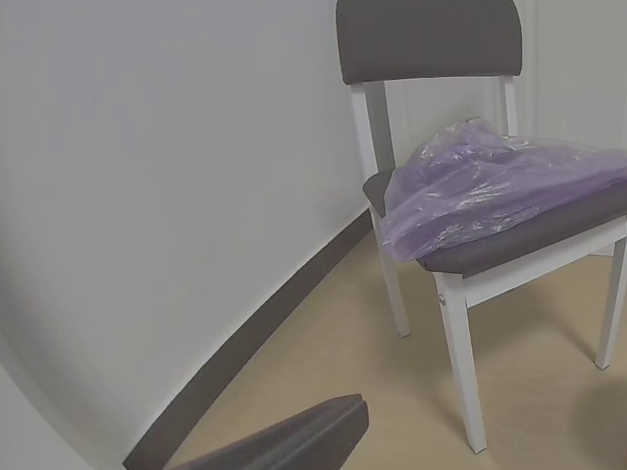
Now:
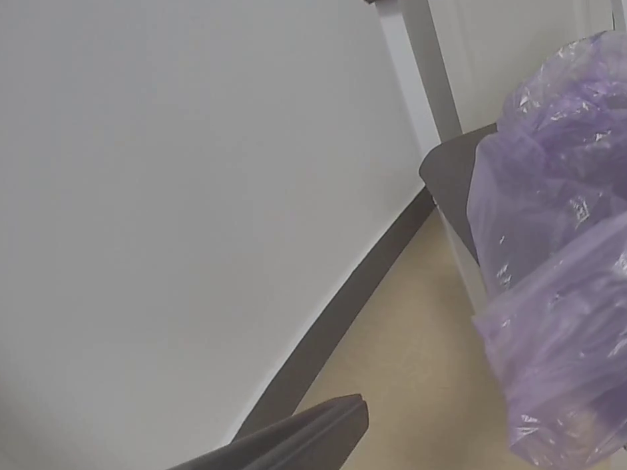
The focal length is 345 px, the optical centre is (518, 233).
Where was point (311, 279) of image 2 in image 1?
[266, 269]
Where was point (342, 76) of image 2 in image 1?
[311, 117]
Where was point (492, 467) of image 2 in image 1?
[391, 409]
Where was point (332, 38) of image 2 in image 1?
[308, 87]
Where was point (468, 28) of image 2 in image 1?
[410, 95]
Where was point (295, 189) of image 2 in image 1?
[265, 196]
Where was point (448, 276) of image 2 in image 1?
[373, 283]
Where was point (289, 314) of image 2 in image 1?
[246, 292]
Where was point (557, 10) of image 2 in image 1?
[473, 91]
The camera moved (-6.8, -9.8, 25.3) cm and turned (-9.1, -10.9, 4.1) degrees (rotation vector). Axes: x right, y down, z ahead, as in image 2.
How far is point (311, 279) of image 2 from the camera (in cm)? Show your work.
Match in image 1: (266, 269)
Lens distortion: too large to triangulate
Depth ≈ 67.3 cm
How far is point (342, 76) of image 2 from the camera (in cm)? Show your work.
Match in image 1: (311, 117)
Lens distortion: too large to triangulate
Depth ≈ 71.5 cm
